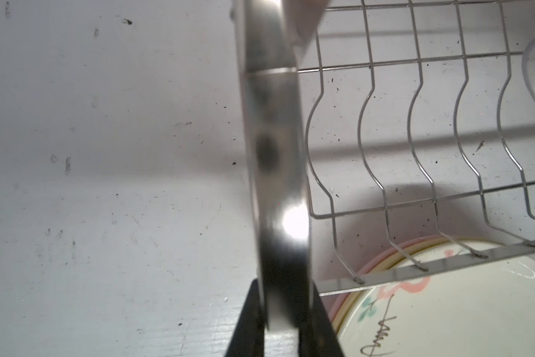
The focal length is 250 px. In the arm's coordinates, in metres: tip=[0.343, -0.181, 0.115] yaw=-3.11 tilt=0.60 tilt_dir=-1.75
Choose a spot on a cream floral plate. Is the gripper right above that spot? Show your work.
Cream floral plate: pixel (495, 320)
Going straight down, the gripper lands at: (260, 231)
Offset right in the image ≈ 0.163 m
Offset up in the image ≈ -0.057 m
Image right, in the arm's axes = (cos(yaw), sin(yaw)) = (cos(-3.11), sin(-3.11)) = (-1.000, -0.032)
Image up, in the arm's axes = (-sin(yaw), cos(yaw)) = (0.032, -1.000)
Move = offset right · image right + offset up · image up = 0.163 · (-1.000, -0.032) + (-0.057) · (0.032, -1.000) = (-0.165, 0.052) m
New position = tip + move = (0.343, -0.181) + (-0.165, 0.052) = (0.178, -0.129) m
Distance to move = √((-0.165)² + 0.052²) = 0.173 m
Lined up (within 0.02 m)? 0.173 ≥ 0.02, so no
